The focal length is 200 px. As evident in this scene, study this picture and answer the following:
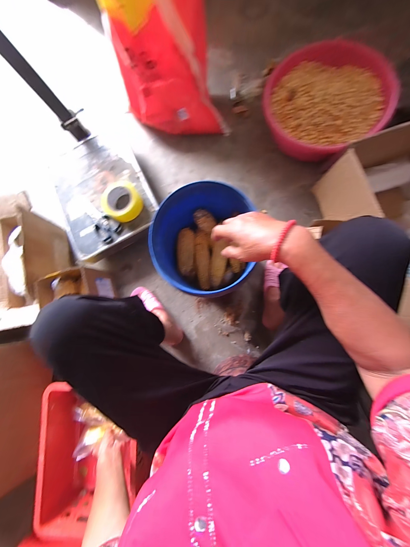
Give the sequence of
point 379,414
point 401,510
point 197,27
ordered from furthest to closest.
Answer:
1. point 197,27
2. point 379,414
3. point 401,510

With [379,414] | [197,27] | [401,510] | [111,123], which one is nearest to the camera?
[401,510]

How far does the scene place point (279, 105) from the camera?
0.640 m

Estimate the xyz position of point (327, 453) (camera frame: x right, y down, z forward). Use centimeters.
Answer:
(10.9, 15.9, 17.9)

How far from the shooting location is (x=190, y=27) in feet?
2.017

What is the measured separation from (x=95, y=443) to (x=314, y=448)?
65.8 cm

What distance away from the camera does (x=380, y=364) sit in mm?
230

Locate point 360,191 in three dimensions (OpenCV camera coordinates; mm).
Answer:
(377, -199, 490)

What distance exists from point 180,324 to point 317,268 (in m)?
0.534

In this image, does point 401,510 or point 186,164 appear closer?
point 401,510

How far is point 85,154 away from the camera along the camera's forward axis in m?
0.710

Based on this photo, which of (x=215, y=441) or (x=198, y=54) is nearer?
(x=215, y=441)

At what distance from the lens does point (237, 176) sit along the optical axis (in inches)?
29.26

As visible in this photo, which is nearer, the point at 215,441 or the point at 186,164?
the point at 215,441

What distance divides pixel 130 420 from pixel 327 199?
2.326ft

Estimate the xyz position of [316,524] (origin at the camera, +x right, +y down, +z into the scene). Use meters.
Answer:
(0.078, 0.176, 0.142)

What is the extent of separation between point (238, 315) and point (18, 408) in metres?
0.675

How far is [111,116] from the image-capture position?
785 millimetres

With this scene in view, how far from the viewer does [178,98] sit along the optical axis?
25.39 inches

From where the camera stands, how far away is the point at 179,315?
27.37 inches

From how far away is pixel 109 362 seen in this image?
0.336 metres

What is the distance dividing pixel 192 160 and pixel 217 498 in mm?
851

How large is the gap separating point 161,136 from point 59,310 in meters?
0.772
